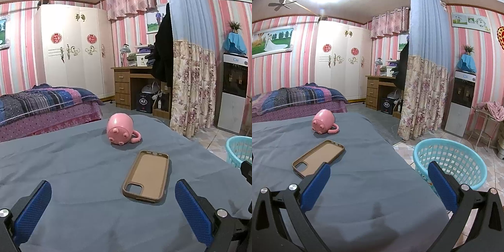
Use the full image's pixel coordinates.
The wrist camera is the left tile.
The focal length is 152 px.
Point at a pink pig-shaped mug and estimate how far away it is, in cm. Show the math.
Position in the image: (121, 129)
Endpoints: (113, 114), (127, 143)
Size in the image = sqrt((127 - 113)^2 + (143 - 114)^2) = 32 px
Actual size ≈ 9.3 cm
Depth = focal length * actual size / size in the image = 152 * 9.3 / 32 = 44.2 cm
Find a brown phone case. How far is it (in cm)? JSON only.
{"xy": [147, 176], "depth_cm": 29.9}
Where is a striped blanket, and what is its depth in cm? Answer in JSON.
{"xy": [14, 111], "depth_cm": 100.3}
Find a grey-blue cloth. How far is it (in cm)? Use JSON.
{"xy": [87, 228], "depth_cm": 20.1}
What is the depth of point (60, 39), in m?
2.16
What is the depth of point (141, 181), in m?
0.29
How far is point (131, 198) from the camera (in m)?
0.25
